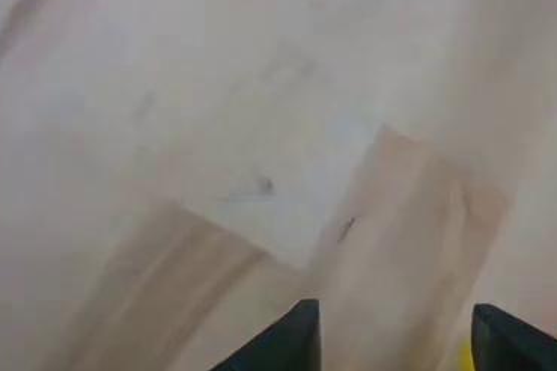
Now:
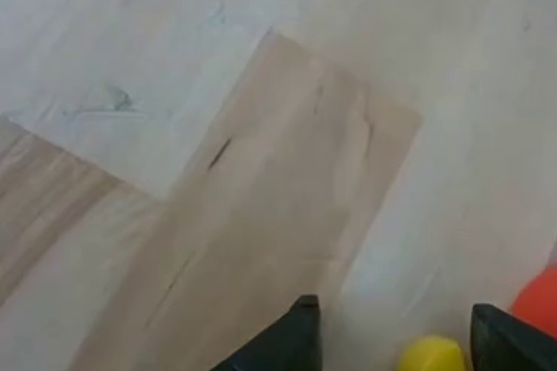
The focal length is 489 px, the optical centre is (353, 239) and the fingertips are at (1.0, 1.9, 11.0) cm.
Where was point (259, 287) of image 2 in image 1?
[381, 339]
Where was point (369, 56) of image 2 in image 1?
[465, 146]
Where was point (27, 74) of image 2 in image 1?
[191, 165]
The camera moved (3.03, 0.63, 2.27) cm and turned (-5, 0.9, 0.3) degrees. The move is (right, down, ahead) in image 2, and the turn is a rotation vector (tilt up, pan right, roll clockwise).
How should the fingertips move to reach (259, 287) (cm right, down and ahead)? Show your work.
Match in image 1: (381, 339)
Lens distortion: small
Corrected for the turn = (381, 339) rotated by (5, -0.9, -0.3) degrees = (373, 295)
Shift in x = 373 − 259 = 114 px
Pixels from centre = 373 − 353 = 20 px
Depth = (focal length × move right − pixels from centre × move ahead) / shift = (489 × 3.03 − 20 × 2.27) / 114 = (1481.67 − 45.4) / 114 = 1436.27 / 114 = 12.6 cm
Right of the camera = (x − centre x) × depth / focal length = (259 − 353) × 12.6 / 489 = -2.4 cm
Down from the camera = (y − centre y) × depth / focal length = (287 − 239) × 12.6 / 489 = 1.2 cm
From the fingertips = (right, down, depth) − fingertips = (-2.4, 1.2, 12.6) − (1.0, 1.9, 11.0) = (-3.4, -0.7, 1.6) cm
Would the fingertips close on that exact spot? no
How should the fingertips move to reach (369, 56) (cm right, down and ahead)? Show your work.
Match in image 1: (465, 146)
Lens distortion: small
Corrected for the turn = (465, 146) rotated by (5, -0.9, -0.3) degrees = (459, 101)
Shift in x = 459 − 369 = 90 px
Pixels from centre = 459 − 353 = 106 px
Depth = (focal length × move right − pixels from centre × move ahead) / shift = (489 × 3.03 − 106 × 2.27) / 90 = (1481.67 − 240.62) / 90 = 1241.05 / 90 = 13.8 cm
Right of the camera = (x − centre x) × depth / focal length = (369 − 353) × 13.8 / 489 = 0.5 cm
Down from the camera = (y − centre y) × depth / focal length = (56 − 239) × 13.8 / 489 = -5.2 cm
From the fingertips = (right, down, depth) − fingertips = (0.5, -5.2, 13.8) − (1.0, 1.9, 11.0) = (-0.5, -7.1, 2.8) cm
Would the fingertips close on that exact spot? no
